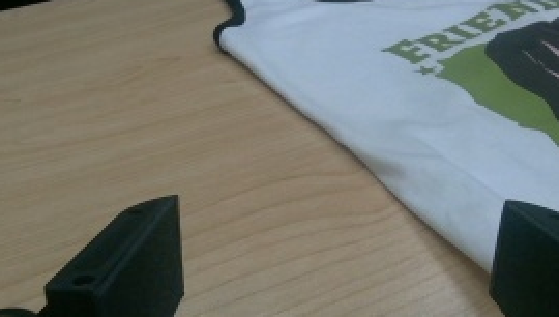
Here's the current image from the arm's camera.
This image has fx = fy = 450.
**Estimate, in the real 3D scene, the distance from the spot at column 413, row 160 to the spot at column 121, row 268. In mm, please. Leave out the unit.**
136

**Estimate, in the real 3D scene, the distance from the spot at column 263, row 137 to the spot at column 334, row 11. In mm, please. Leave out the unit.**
156

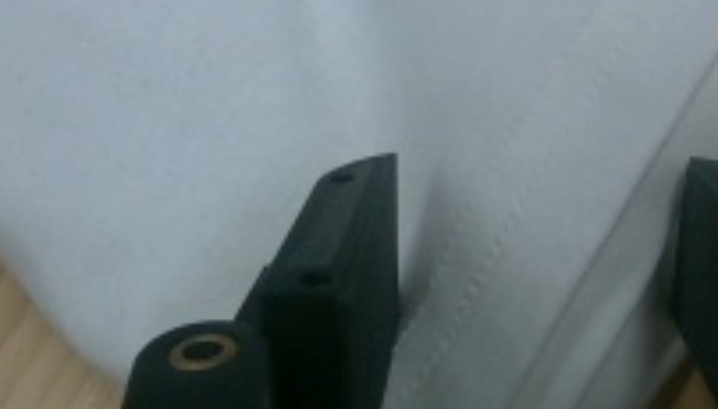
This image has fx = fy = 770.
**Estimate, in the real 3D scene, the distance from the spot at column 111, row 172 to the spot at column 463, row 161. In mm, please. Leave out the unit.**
48

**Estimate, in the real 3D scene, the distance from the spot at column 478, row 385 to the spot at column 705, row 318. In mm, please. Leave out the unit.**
26

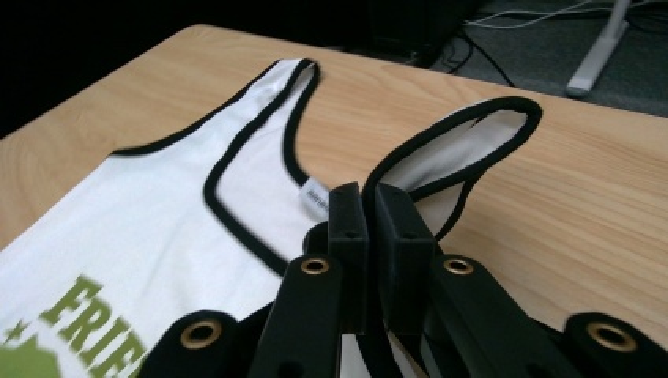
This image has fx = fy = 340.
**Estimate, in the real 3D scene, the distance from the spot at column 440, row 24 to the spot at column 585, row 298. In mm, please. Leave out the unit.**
1538

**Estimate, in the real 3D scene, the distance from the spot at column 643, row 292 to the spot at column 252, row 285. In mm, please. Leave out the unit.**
171

